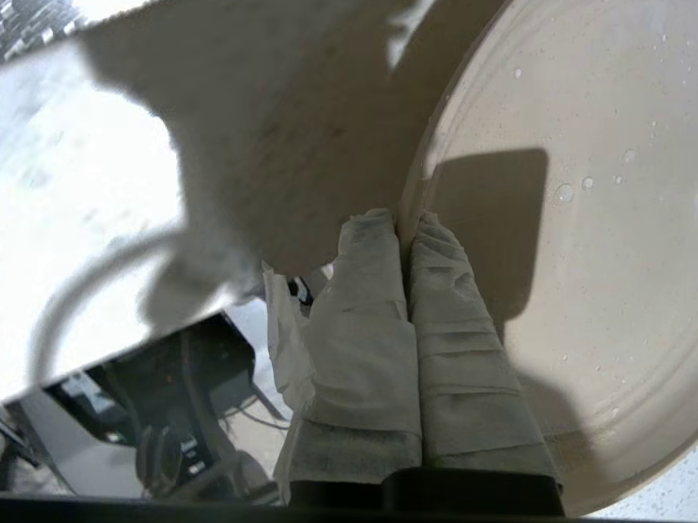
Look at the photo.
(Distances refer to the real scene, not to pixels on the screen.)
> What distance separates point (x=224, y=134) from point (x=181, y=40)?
Roughly 1.2 in.
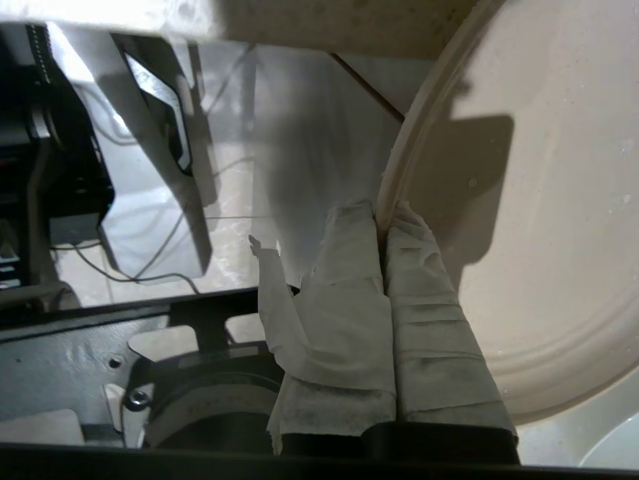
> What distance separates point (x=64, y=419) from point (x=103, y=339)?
Roughly 2.1 in.
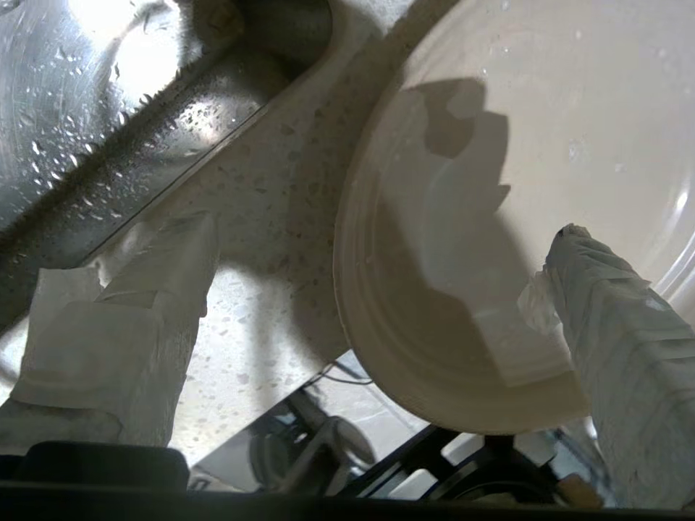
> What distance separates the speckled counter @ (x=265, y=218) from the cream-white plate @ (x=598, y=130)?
Roughly 5.3 in.
